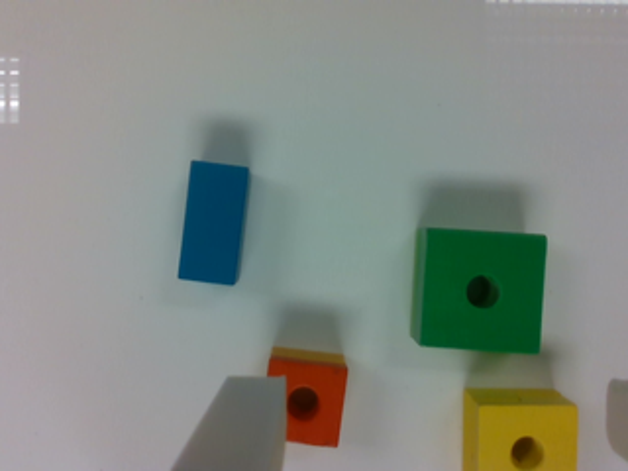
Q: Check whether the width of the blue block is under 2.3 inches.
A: Yes.
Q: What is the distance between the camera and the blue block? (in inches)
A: 11.6 inches.
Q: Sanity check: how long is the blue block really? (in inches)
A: 2.3 inches.
